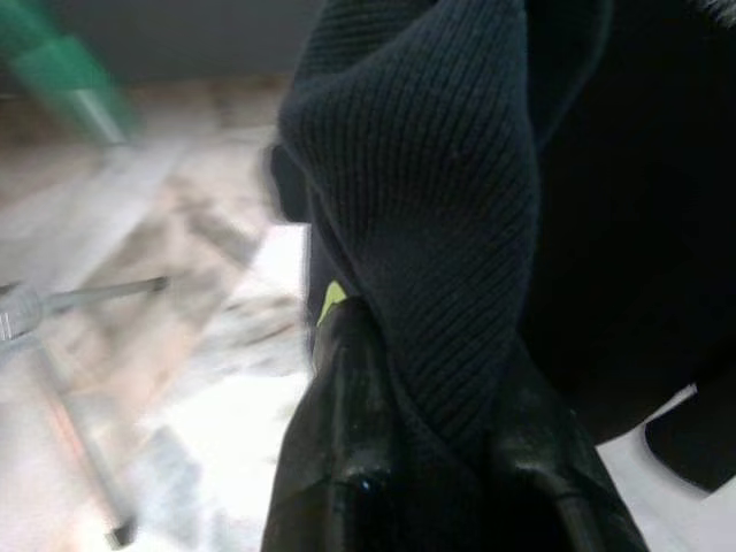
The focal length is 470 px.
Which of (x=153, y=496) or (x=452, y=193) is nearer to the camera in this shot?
(x=452, y=193)

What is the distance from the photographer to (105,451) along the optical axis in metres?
0.76

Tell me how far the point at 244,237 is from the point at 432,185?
946mm

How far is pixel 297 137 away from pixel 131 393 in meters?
0.87

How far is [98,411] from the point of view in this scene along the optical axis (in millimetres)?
795

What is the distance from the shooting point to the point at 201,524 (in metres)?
0.70

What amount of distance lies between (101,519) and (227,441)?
0.691 ft

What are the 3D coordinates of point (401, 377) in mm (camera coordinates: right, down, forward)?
(4, 13, 62)

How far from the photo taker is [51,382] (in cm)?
82.0

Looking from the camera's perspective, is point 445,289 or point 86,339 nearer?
point 445,289

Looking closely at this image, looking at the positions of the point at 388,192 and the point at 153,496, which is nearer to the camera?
the point at 388,192

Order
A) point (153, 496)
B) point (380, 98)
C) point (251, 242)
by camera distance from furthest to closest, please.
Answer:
point (251, 242) → point (153, 496) → point (380, 98)

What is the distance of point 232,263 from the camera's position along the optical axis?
931 millimetres

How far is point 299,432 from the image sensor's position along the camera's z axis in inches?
2.34

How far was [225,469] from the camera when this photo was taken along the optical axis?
0.73m

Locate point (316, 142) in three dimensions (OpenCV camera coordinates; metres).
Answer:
(-0.008, -0.019, 0.065)

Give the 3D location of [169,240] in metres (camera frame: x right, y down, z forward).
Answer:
(-0.423, -0.078, 0.972)

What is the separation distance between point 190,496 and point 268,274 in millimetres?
403

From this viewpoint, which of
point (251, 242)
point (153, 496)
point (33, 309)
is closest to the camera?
point (33, 309)

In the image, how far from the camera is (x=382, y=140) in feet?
0.20

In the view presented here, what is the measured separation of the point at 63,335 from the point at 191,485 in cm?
39.3

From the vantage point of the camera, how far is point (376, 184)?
64 mm

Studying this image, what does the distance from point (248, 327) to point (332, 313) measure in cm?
81.3
